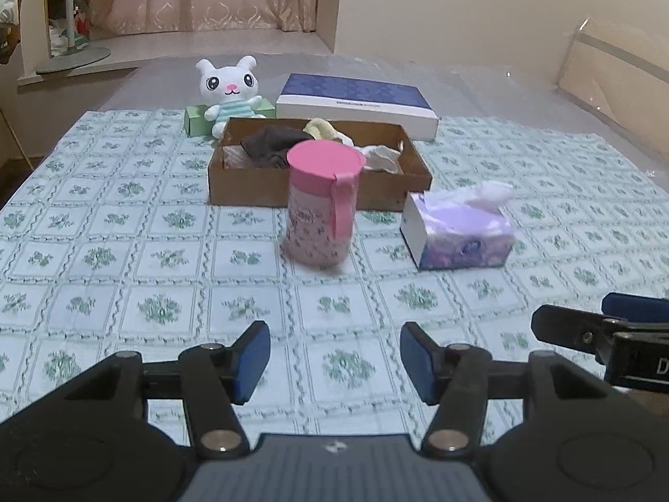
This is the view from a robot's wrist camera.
[request] Determine whether the pink cup at (326,169) is narrower than 52 millimetres. Yes or no?
[reply] No.
[request] I need the width of the purple tissue pack at (447,235). Roughly is fine. Say it as you would aloud.
[reply] Eighty-nine millimetres.
[request] So how far is the green-patterned cloth at (110,251) from the blue-and-white box at (306,96)? Roughly is fine. Say it as you would aloud.
[reply] Five hundred fifty-eight millimetres.
[request] Tell me which of the white plush bunny at (228,90) and the green-patterned cloth at (110,251) sits nearer to the lens.
[reply] The green-patterned cloth.
[request] Tell me which of the blue-and-white box at (306,96) and the pink cup at (326,169) is more distant from the lens.
[reply] The blue-and-white box.
